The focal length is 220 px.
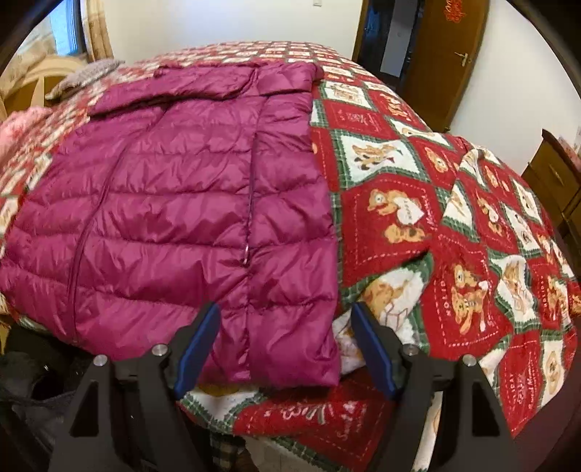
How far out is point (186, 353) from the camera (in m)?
0.072

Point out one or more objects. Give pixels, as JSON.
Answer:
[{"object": "brown door", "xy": [447, 62]}]

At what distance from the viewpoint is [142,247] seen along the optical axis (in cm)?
15.7

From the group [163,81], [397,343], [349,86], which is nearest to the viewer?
[397,343]

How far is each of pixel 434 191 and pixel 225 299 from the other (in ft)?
0.683

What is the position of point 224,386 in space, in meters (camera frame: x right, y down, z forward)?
(-0.044, 0.103, 0.140)

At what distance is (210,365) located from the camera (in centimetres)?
12.7

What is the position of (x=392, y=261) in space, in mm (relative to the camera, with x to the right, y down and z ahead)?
(69, 9, 130)

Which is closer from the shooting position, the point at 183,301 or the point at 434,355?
the point at 434,355

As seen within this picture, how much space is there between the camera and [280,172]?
0.187 m

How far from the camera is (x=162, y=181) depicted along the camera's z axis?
18.2 centimetres

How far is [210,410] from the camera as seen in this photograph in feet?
0.421

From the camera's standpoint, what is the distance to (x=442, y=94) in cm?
134.1

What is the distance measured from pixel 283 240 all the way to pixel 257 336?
71 mm

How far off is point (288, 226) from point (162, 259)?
101mm

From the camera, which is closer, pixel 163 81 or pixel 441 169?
pixel 441 169

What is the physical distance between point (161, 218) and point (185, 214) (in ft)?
0.073

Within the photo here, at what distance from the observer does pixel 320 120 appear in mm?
258
